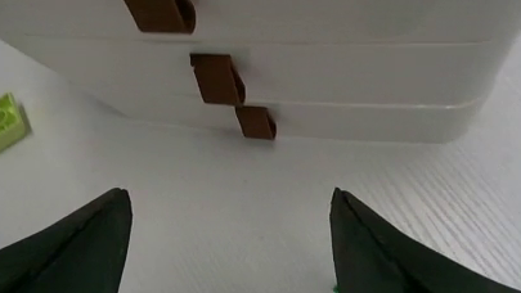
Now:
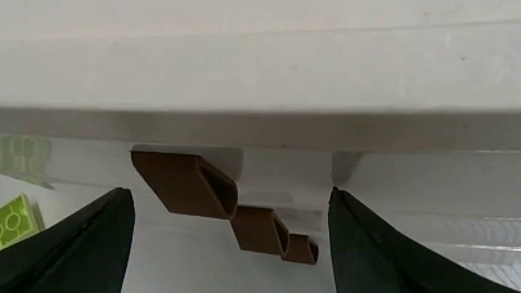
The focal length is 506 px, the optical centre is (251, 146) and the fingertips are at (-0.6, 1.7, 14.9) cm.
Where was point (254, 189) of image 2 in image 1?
[211, 25]
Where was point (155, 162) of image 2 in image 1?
out of view
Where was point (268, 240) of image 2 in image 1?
[226, 87]
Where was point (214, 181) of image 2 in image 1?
out of view
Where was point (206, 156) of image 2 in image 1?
out of view
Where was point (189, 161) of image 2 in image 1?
out of view
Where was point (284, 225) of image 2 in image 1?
[242, 80]
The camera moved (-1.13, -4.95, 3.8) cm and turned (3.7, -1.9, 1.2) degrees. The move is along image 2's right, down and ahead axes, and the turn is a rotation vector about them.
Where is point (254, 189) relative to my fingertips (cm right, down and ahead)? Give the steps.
In image 1: (211, 25)
Lens distortion: small
With the camera's turn undone = (211, 25) rotated by (-3.7, 1.9, -1.2) degrees = (226, 60)
Shift in y = 60 − 189 = -129 px
Pixels from centre = 60 − 146 = -86 px
Depth = (focal length × move down − pixels from centre × move ahead) ÷ shift = (506 × (-4.95) − (-86) × 3.8) ÷ (-129) = (-2504.7 − (-326.8)) ÷ (-129) = -2177.9 ÷ (-129) = 16.9 cm
Right of the camera = (x − centre x) × depth ÷ focal length = (254 − 251) × 16.9 ÷ 506 = 0.1 cm
Down from the camera = (y − centre y) × depth ÷ focal length = (189 − 146) × 16.9 ÷ 506 = 1.4 cm
Offset = (right, down, depth) − fingertips = (0.1, 1.4, 16.9) − (-0.6, 1.7, 14.9) = (0.7, -0.3, 2.0) cm
Between the fingers? maybe
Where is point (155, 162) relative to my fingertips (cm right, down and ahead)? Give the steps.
In image 1: out of view, so can't triangulate
Depth ≈ 13.4 cm
Right of the camera = (x − centre x) × depth ÷ focal length = (155 − 251) × 13.4 ÷ 506 = -2.5 cm
Down from the camera = (y − centre y) × depth ÷ focal length = (162 − 146) × 13.4 ÷ 506 = 0.4 cm
Offset = (right, down, depth) − fingertips = (-2.5, 0.4, 13.4) − (-0.6, 1.7, 14.9) = (-1.9, -1.3, -1.5) cm
Between the fingers? no
